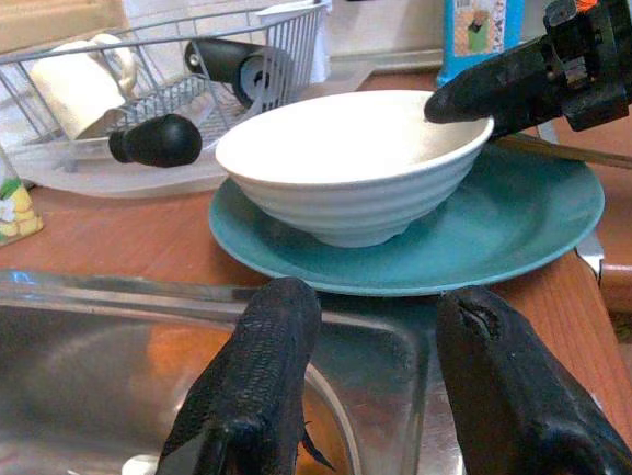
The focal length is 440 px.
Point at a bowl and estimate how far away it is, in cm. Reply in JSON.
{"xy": [347, 167], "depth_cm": 30.9}
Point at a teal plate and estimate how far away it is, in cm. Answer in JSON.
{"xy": [523, 208], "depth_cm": 26.8}
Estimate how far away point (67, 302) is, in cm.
27.4
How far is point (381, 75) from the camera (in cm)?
69.4
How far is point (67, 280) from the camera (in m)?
0.294
